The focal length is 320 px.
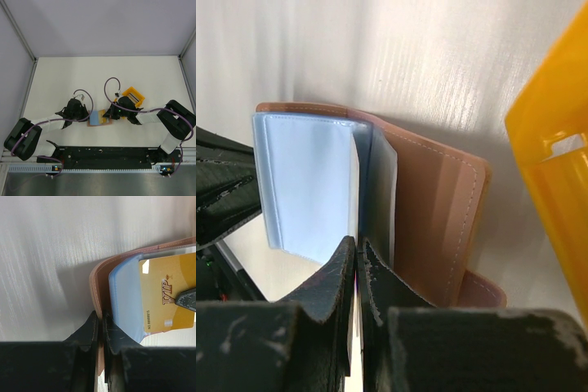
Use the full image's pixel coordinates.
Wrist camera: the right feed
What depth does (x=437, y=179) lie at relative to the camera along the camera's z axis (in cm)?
13.2

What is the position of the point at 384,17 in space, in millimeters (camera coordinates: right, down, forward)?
(-4, -81, 145)

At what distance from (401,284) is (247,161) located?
13.9 cm

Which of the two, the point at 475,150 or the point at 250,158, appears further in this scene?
the point at 250,158

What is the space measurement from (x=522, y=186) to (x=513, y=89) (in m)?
0.03

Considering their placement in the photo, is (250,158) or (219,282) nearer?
(250,158)

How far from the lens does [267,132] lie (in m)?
0.17

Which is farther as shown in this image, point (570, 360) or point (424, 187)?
point (424, 187)

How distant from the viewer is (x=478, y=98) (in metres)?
0.12

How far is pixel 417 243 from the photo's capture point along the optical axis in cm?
14.6

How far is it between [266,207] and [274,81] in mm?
96

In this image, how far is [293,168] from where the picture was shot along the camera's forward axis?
0.588ft

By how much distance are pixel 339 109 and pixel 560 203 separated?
0.13m

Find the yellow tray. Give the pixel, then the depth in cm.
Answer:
[573,213], 7.4 cm

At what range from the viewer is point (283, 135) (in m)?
0.17

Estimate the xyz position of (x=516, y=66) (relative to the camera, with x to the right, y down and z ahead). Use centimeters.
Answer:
(4.1, -4.3, 11.0)

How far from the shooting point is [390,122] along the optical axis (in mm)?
155

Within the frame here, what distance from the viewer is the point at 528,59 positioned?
107 mm
